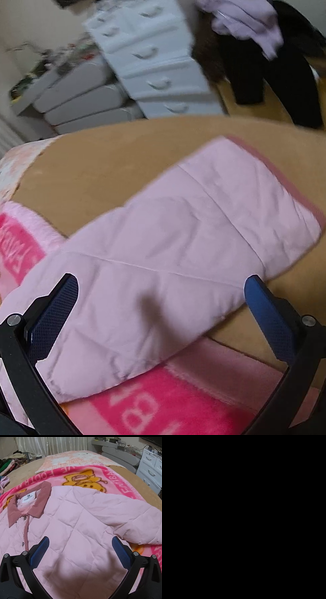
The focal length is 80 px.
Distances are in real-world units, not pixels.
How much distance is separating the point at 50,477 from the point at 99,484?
28.4 centimetres

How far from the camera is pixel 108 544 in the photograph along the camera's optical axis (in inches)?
6.08

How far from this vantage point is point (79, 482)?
337 millimetres

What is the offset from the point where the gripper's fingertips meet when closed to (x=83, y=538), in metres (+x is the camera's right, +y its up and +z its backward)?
(0.008, -0.015, -0.041)

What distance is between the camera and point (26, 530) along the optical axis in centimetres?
19.1

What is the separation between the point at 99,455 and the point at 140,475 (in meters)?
0.76

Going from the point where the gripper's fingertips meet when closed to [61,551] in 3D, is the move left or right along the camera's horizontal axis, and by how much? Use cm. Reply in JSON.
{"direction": "left", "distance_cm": 4.2}

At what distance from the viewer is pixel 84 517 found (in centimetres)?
19.9

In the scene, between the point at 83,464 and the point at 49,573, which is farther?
the point at 83,464

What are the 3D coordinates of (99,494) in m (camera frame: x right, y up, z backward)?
(0.061, 0.078, -0.243)

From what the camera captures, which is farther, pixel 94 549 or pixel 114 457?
pixel 114 457

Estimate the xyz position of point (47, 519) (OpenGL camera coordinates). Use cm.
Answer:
(-9.8, -0.5, -20.8)

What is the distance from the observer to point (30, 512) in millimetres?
222

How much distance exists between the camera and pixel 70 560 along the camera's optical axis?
147 millimetres

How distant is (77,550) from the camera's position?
15.8 centimetres

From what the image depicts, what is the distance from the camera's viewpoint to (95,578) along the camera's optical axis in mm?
122

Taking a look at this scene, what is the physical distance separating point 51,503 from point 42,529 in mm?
93

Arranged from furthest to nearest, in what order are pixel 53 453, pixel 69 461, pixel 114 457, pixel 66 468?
pixel 53 453 → pixel 114 457 → pixel 69 461 → pixel 66 468

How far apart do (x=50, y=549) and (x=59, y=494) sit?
18.1 cm

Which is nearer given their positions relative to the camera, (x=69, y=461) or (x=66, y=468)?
(x=66, y=468)

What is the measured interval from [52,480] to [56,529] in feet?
1.00

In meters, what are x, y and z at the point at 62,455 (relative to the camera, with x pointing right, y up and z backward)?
(-0.247, 0.855, -0.786)

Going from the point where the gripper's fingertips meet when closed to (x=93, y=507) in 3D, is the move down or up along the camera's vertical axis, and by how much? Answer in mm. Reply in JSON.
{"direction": "up", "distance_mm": 62}

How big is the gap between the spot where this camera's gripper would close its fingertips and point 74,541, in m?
0.05

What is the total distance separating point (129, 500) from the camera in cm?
22.8

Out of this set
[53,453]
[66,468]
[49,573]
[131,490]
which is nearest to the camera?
[49,573]

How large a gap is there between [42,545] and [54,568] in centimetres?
9.2
